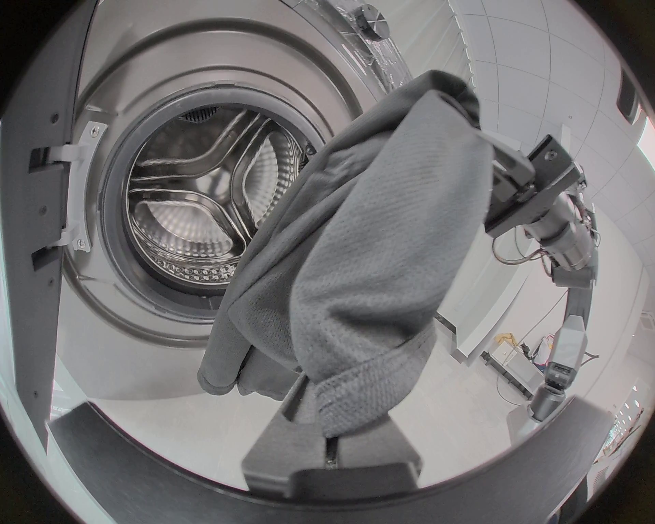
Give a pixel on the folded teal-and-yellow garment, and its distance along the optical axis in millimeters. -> can't see any folded teal-and-yellow garment
